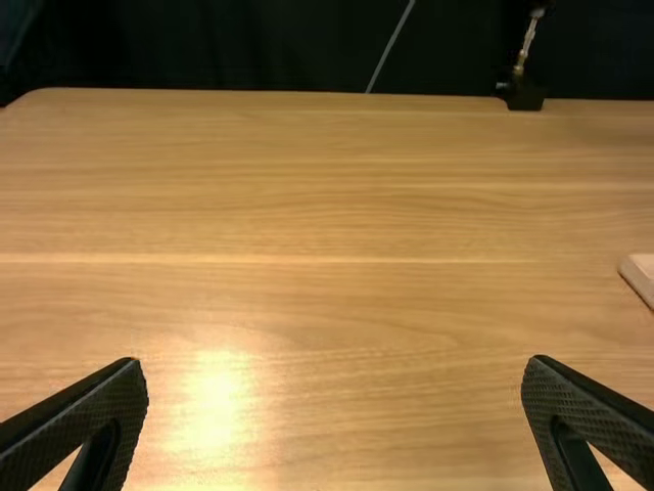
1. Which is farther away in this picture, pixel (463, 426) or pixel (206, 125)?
Of the two, pixel (463, 426) and pixel (206, 125), the farther is pixel (206, 125).
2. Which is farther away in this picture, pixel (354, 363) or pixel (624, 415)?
Of the two, pixel (354, 363) and pixel (624, 415), the farther is pixel (354, 363).
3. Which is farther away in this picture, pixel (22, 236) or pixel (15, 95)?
Of the two, pixel (22, 236) and pixel (15, 95), the farther is pixel (15, 95).
